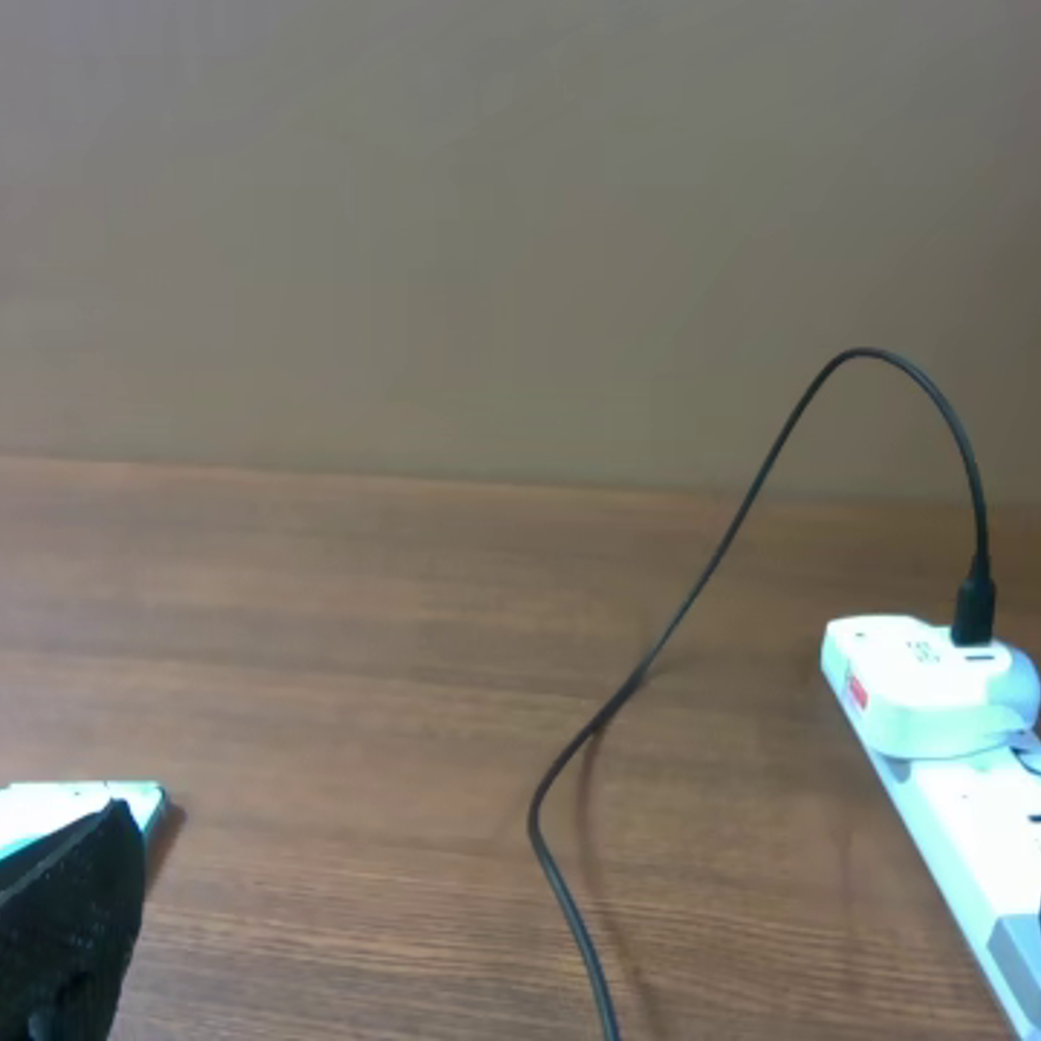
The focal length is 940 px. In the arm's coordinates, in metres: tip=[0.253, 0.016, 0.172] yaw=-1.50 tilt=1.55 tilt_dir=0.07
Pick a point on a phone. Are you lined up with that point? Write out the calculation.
Phone: pixel (21, 811)
Spot straight below the gripper: below the picture
Gap right in the picture ≈ -0.208 m
Gap up in the picture ≈ 0.189 m
Picture right, in the arm's axes = (cos(yaw), sin(yaw)) = (cos(-1.50), sin(-1.50)) = (0.071, -0.997)
Picture up, in the arm's axes = (-sin(yaw), cos(yaw)) = (0.997, 0.071)
Move = gap right * picture right + gap up * picture up = -0.208 * (0.071, -0.997) + 0.189 * (0.997, 0.071) = (0.174, 0.221) m
Goal = tip + move = (0.253, 0.016) + (0.174, 0.221) = (0.427, 0.237) m
Distance to move = sqrt(0.174^2 + 0.221^2) = 0.281 m
Lined up (within 0.02 m)? 0.281 >= 0.02, so no
